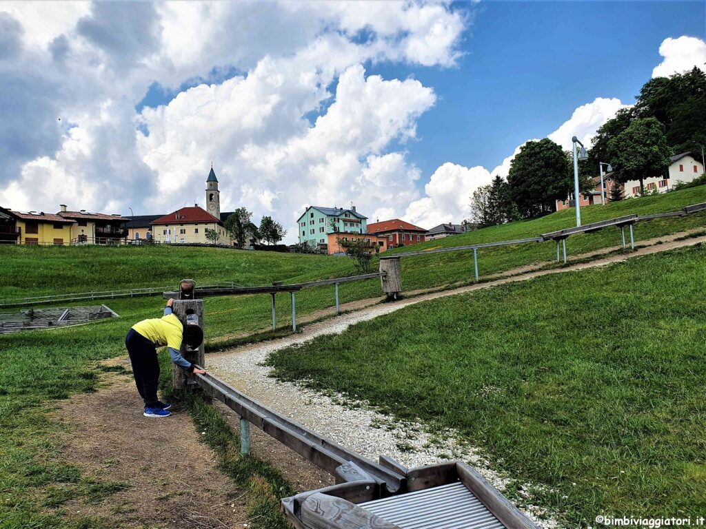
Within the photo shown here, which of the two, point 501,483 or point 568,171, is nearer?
point 501,483

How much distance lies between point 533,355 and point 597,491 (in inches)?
135

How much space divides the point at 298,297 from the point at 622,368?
649 inches

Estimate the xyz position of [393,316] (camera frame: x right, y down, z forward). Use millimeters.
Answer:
(1042, 1345, 10953)

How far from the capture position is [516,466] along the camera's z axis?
3.77 meters

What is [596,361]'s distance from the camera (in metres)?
5.93

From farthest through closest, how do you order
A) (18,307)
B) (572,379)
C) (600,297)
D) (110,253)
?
1. (110,253)
2. (18,307)
3. (600,297)
4. (572,379)

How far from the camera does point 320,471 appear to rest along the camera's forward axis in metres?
4.05

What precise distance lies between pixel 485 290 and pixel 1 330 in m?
24.6

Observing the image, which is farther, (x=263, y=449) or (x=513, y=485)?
(x=263, y=449)

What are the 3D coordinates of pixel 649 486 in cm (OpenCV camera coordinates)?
(227, 170, 324)

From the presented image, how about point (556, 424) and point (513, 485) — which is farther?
point (556, 424)

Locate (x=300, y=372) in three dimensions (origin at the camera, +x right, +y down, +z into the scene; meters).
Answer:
(-0.91, 1.91, 7.44)

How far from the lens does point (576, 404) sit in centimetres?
486

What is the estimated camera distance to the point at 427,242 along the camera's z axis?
3841 centimetres

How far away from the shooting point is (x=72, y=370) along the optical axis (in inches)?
300

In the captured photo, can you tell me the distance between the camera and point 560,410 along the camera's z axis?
15.6ft

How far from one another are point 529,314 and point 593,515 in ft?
19.3

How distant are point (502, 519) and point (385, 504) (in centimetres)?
52

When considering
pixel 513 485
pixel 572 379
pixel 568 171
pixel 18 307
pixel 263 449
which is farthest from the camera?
pixel 568 171

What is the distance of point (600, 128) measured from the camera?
79750 millimetres

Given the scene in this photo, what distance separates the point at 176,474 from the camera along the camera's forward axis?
372 centimetres

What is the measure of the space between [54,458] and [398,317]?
26.2 ft
